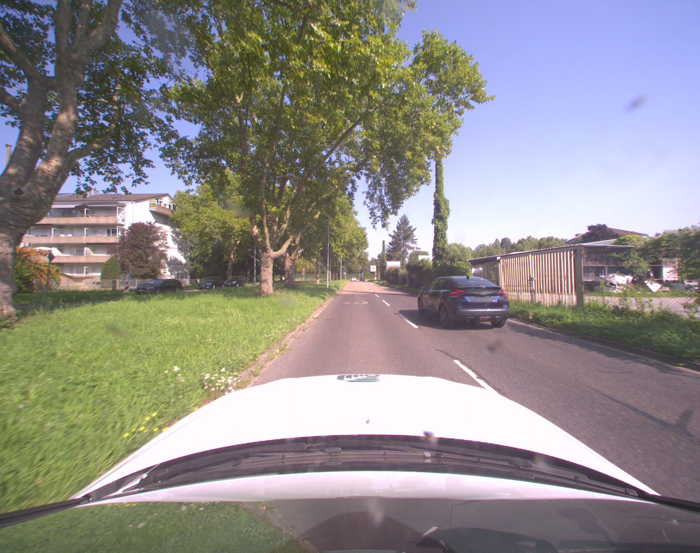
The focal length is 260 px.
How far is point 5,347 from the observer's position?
13.3 feet

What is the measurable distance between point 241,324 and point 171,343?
62.5 inches

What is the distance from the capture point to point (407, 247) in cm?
7146

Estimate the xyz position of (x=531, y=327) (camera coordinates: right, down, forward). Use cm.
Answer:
(509, 150, 757)

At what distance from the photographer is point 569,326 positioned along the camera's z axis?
266 inches

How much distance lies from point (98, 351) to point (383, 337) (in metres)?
5.24

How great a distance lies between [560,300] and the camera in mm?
8613

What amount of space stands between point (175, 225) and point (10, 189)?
48368mm

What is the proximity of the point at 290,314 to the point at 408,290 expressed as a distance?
64.0 feet

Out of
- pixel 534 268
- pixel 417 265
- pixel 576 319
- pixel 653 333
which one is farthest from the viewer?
pixel 417 265

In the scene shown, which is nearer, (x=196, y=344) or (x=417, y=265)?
(x=196, y=344)

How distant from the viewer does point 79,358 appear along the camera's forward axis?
3573 millimetres

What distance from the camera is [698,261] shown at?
513 centimetres

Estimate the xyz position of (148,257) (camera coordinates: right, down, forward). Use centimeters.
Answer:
(-2743, -227, 3475)

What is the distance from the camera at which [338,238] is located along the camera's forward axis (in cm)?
3367

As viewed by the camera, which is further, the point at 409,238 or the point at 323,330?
the point at 409,238

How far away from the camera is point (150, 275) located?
34.8 m

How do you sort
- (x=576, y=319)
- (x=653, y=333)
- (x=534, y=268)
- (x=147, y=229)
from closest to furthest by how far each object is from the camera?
(x=653, y=333) → (x=576, y=319) → (x=534, y=268) → (x=147, y=229)

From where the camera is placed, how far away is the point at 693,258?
15.8ft

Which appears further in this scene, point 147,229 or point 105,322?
point 147,229

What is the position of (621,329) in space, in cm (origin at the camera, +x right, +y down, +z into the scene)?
(565, 115, 555)

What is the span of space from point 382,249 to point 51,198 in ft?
223

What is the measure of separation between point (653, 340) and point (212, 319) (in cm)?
907
